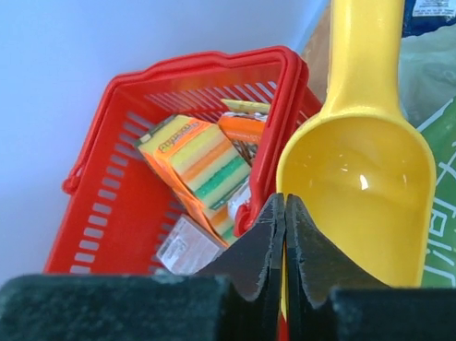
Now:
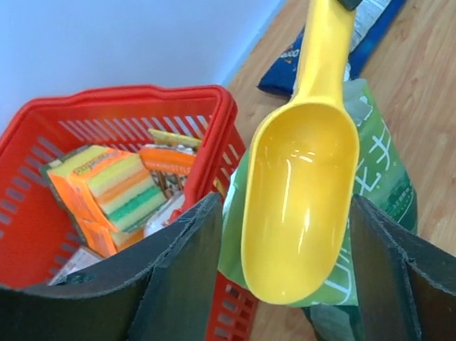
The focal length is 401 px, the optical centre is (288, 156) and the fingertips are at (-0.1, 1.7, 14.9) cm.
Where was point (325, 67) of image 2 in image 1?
[360, 64]
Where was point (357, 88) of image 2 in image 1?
out of view
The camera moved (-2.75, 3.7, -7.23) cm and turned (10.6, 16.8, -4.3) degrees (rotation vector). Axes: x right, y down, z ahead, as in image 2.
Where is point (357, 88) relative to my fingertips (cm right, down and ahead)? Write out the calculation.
In image 1: out of view, so can't triangulate
Depth ≈ 33.3 cm
Right of the camera = (x − centre x) × depth / focal length = (357 − 288) × 33.3 / 401 = 5.7 cm
Down from the camera = (y − centre y) × depth / focal length = (88 − 156) × 33.3 / 401 = -5.6 cm
From the fingertips = (right, down, depth) − fingertips = (5.7, -5.6, 33.3) − (-0.1, 1.7, 14.9) = (5.8, -7.3, 18.4) cm
Would closing now pinch that exact spot? no
